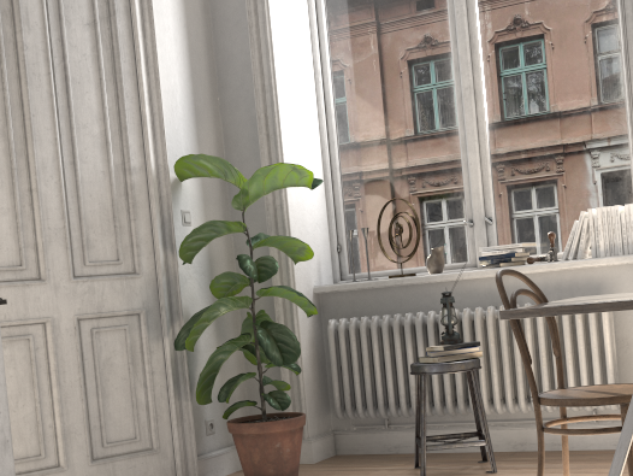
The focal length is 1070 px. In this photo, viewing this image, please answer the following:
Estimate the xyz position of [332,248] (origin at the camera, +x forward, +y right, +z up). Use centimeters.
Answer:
(610, 9, -6)

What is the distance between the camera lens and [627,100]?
4.90m

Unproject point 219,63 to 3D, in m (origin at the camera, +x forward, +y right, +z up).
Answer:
(5.90, -0.53, 0.94)

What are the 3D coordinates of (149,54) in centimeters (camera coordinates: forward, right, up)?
(533, -82, 89)

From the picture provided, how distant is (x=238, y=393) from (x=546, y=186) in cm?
197

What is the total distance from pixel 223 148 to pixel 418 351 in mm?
1541

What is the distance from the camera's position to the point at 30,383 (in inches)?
187

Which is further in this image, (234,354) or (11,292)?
(234,354)

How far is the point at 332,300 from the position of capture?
5.88 m

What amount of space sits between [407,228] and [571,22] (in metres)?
1.37

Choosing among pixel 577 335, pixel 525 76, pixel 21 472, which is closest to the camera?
pixel 21 472

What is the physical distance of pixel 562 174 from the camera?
5554 millimetres

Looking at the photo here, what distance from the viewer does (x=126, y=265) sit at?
5141mm

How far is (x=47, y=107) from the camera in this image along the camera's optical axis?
495 centimetres

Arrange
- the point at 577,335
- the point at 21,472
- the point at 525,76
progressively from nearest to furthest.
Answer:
the point at 21,472, the point at 577,335, the point at 525,76

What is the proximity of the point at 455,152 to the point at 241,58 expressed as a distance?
1259mm

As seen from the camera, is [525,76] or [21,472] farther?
[525,76]

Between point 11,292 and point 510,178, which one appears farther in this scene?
point 510,178

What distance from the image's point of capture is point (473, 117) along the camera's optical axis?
573cm

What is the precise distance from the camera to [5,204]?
15.7 ft

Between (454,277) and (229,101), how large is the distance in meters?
1.56

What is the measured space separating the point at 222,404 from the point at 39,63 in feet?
6.36

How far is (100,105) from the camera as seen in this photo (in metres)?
5.15
